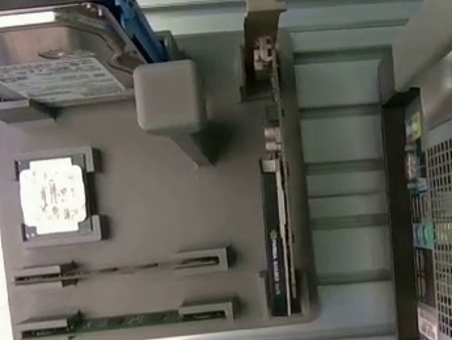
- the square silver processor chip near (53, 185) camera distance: 34.7cm
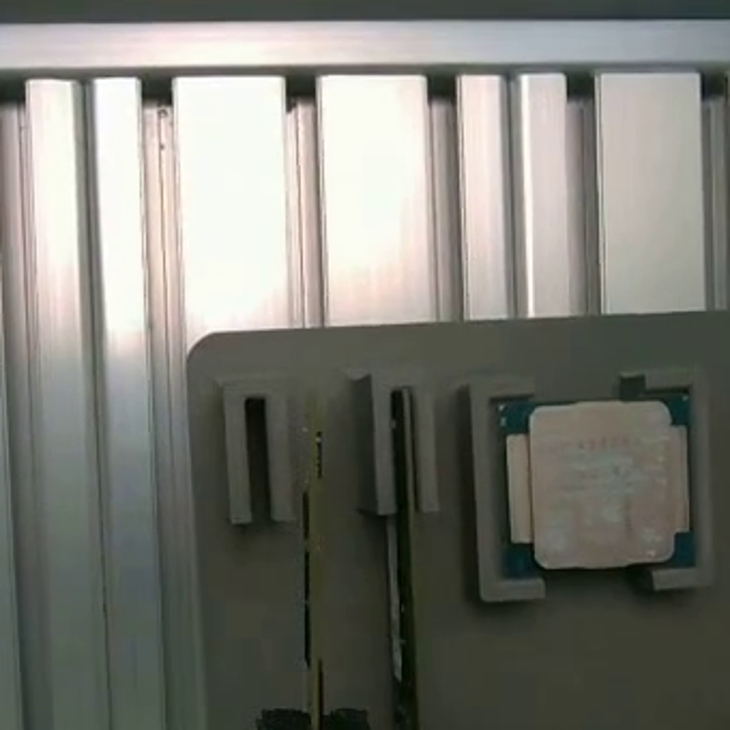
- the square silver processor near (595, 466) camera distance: 21.9cm
